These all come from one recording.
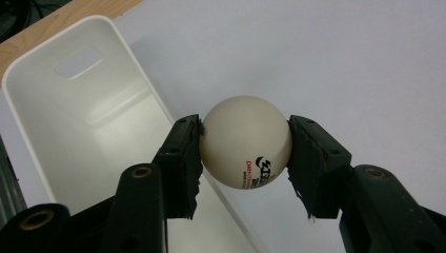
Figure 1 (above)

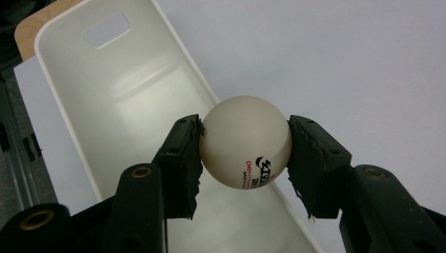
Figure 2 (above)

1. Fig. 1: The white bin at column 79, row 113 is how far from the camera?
0.247 m
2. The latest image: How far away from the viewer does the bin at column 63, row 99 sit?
0.165 m
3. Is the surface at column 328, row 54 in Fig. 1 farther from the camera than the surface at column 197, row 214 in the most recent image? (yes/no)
yes
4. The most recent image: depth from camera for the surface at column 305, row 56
0.246 m
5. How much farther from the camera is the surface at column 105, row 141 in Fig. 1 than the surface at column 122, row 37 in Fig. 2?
0.033 m
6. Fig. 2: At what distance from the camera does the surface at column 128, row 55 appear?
0.239 m
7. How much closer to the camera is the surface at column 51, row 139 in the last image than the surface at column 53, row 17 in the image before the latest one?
0.081 m
